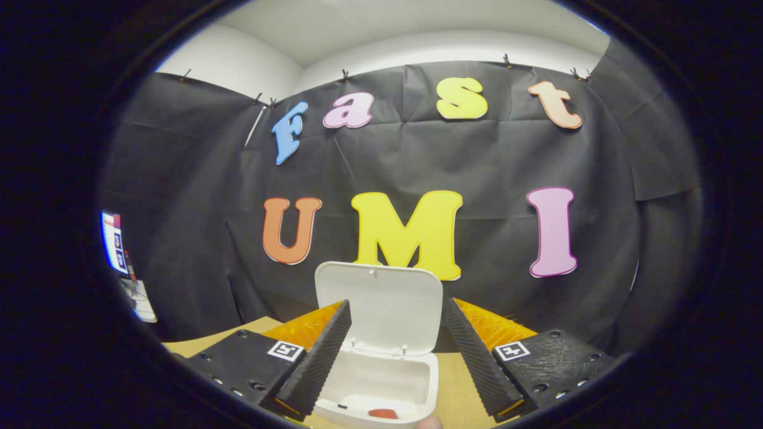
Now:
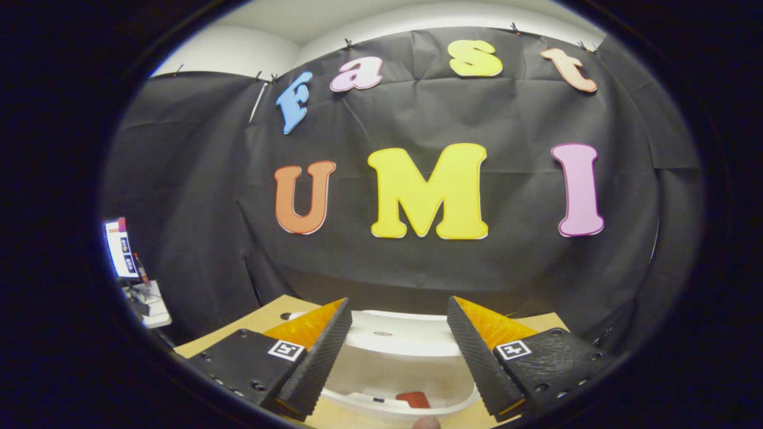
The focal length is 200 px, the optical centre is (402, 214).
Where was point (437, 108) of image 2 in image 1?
[420, 153]
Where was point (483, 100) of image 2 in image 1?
[464, 145]
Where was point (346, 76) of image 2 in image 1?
[339, 112]
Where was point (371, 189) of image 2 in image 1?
[353, 229]
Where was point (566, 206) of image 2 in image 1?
[538, 250]
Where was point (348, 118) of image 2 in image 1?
[336, 157]
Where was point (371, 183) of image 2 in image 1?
[353, 224]
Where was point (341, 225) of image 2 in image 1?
[323, 260]
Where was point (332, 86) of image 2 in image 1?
[325, 121]
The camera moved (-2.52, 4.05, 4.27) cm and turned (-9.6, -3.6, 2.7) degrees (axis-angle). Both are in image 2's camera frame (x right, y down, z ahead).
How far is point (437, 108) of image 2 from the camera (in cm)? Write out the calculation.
Same point in image 1: (420, 153)
Lens distortion: too large to triangulate
Depth: about 53.2 cm
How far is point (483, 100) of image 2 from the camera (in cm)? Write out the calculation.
Same point in image 1: (464, 145)
Lens distortion: too large to triangulate
Depth: about 48.6 cm
